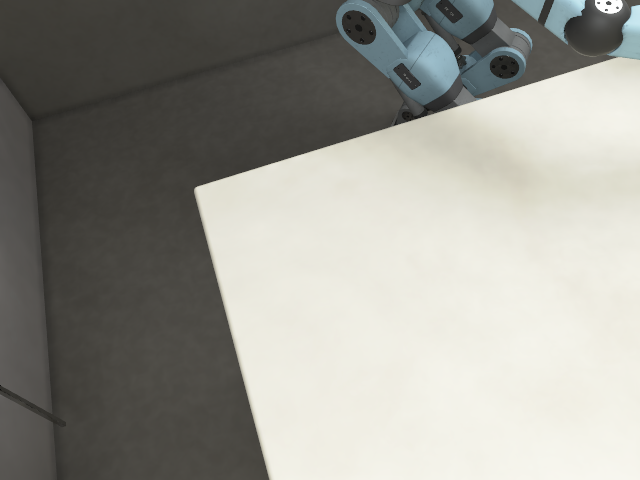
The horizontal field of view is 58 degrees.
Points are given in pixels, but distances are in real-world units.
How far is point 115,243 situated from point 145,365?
1.709 ft

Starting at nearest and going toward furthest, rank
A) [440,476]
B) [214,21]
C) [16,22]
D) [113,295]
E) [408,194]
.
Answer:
[440,476] < [408,194] < [113,295] < [16,22] < [214,21]

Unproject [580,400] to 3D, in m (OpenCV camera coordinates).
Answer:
(0.406, 0.250, 0.890)

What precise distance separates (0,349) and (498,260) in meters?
1.403

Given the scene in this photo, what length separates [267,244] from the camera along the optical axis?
3.575 ft

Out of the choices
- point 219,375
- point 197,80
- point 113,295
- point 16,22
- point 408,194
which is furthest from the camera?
point 197,80

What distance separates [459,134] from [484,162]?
0.087 meters

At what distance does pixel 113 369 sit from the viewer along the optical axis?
1.889 metres

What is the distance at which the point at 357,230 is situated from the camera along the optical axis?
3.575 feet

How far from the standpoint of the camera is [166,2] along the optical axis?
90.30 inches

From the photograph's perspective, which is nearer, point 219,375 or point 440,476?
point 440,476

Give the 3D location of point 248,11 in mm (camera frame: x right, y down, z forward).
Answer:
(-306, -977, 2443)

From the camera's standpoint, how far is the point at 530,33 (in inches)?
101.43

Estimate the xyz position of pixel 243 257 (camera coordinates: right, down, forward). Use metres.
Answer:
(-0.144, 0.033, 1.079)

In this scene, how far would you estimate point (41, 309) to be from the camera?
200.0cm

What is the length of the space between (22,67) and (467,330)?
85.34 inches

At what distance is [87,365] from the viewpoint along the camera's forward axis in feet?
6.248

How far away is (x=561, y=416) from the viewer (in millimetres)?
880

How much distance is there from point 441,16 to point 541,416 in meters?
1.319

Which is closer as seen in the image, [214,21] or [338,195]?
[338,195]

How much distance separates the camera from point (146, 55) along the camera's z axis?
2.458 meters

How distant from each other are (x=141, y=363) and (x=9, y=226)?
66.0cm

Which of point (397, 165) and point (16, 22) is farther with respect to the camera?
point (16, 22)
